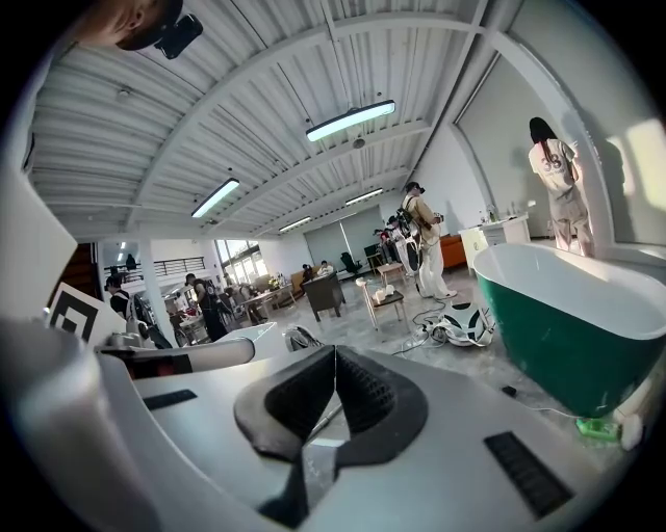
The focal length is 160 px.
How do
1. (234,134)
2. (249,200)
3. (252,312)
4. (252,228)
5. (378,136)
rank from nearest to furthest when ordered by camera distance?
(234,134)
(378,136)
(249,200)
(252,312)
(252,228)

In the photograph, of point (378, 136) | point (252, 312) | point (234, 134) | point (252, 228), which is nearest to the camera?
point (234, 134)

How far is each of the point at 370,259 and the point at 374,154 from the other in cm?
274.4

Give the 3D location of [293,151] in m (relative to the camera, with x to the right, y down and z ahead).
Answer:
(-0.688, -1.937, 2.243)

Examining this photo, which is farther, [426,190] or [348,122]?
[426,190]

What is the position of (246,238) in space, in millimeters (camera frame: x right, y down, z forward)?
(-2710, -867, 4390)

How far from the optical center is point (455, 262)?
271.8 centimetres

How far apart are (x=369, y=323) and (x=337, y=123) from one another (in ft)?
8.708

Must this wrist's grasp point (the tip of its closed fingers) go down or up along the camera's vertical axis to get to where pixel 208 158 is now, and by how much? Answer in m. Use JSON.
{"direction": "up", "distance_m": 1.591}

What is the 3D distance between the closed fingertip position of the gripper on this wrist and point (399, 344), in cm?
160.9

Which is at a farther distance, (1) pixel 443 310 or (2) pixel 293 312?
(2) pixel 293 312

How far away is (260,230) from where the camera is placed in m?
4.653

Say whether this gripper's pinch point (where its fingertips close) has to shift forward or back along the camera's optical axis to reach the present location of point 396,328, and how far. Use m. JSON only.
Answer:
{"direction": "forward", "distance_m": 1.586}

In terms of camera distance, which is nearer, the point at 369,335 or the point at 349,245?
the point at 369,335

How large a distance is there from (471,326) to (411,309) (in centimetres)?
110.3

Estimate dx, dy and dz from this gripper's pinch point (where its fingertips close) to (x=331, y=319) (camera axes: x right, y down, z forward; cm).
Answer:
(-6.0, 88.2, 260.5)

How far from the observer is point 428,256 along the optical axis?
1.958 metres

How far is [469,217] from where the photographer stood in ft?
7.742

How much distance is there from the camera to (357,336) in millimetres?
1861

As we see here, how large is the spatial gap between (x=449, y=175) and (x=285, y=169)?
3213 mm

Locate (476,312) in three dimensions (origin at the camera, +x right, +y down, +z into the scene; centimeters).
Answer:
(115.8, 37.4, 101.5)

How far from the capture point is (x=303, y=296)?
4740 millimetres

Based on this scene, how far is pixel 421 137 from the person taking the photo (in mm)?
2514

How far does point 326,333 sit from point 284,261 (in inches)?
120.09

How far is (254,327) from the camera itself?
1.456m

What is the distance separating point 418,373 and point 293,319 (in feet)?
11.923

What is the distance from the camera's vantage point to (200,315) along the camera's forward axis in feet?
7.897
